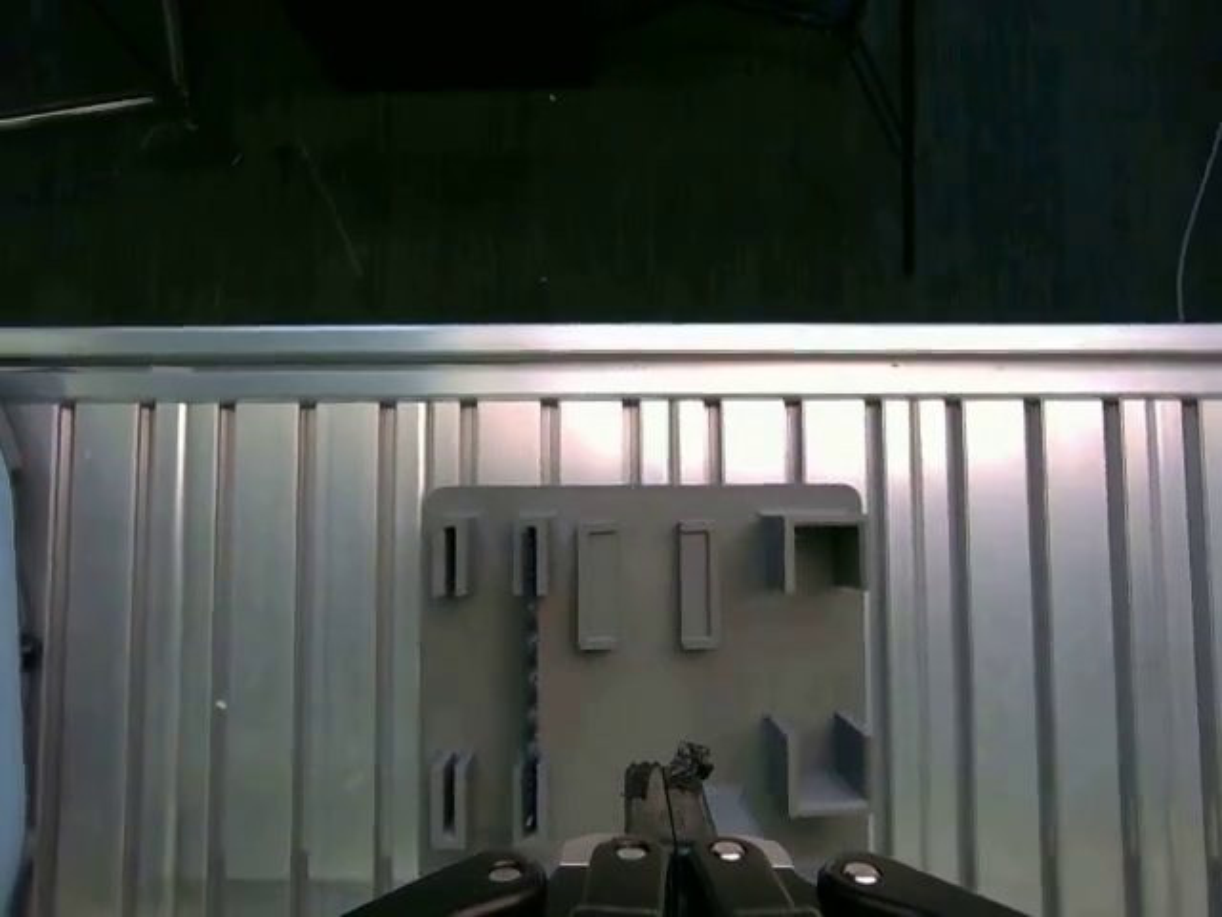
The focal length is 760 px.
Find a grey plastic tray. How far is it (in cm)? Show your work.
Pixel: (694, 612)
Endpoints: (423, 679), (864, 676)
Size in pixels = sqrt((864 - 423)^2 + (679 - 676)^2) = 441 px
True size ≈ 20.8 cm
Distance from the camera = focal length * true size / size in pixels = 760 * 20.8 / 441 = 35.8 cm
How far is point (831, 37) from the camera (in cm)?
123.8
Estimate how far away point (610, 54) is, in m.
1.227
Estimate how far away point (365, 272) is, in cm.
119.6
